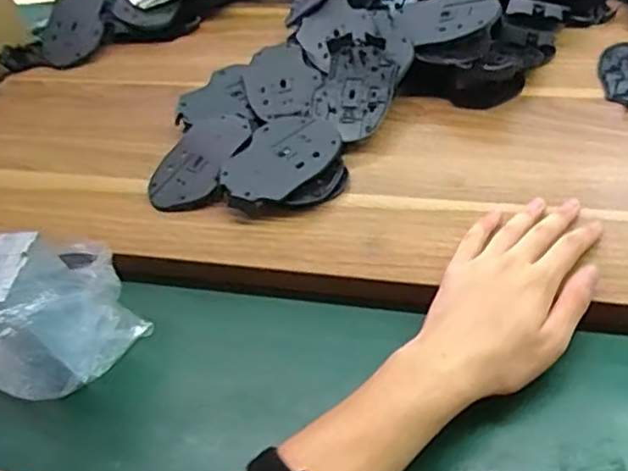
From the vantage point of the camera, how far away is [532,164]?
0.530 metres

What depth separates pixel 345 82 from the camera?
0.617 metres

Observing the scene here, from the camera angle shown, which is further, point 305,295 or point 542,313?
point 305,295

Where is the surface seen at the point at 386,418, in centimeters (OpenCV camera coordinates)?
(4.2, 10.6, 36.0)

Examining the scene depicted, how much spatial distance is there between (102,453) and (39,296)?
11.8cm

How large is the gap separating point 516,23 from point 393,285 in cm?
35.7

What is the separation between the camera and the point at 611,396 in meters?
0.393

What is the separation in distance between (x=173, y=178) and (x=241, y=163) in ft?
0.224

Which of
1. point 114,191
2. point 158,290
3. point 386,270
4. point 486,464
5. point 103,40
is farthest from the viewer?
point 103,40

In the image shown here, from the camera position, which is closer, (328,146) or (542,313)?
(542,313)

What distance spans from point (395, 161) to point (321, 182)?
0.071 m

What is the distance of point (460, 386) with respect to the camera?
1.214ft

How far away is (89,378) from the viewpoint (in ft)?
1.620

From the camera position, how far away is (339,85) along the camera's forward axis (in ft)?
2.023

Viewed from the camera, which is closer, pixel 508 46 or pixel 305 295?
pixel 305 295

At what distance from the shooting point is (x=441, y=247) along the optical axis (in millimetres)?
483

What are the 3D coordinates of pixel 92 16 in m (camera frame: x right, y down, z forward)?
(-0.265, -0.266, 0.821)

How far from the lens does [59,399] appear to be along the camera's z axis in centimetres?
48.4

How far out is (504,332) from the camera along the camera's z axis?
0.385 meters

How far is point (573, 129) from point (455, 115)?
11.3cm

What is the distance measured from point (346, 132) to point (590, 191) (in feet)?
0.727

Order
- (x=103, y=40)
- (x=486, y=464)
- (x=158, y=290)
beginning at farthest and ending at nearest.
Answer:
1. (x=103, y=40)
2. (x=158, y=290)
3. (x=486, y=464)

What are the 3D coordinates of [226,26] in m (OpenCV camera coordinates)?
(-0.105, -0.258, 0.813)
